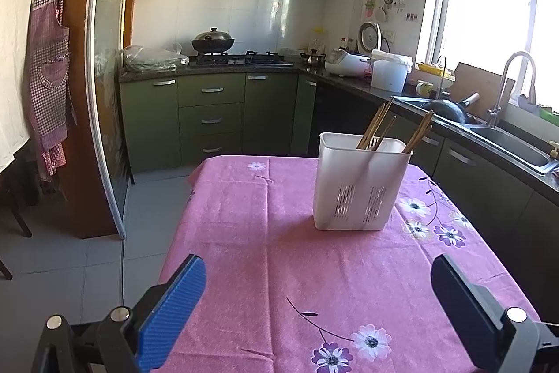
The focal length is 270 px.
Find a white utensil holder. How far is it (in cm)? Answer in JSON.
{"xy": [358, 184], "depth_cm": 42.7}
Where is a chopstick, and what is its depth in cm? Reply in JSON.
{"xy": [424, 126], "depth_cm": 39.2}
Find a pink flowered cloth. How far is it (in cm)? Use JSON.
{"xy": [314, 336], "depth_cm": 29.2}
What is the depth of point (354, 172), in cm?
41.4
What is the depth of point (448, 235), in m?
0.495
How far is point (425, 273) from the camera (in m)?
0.404
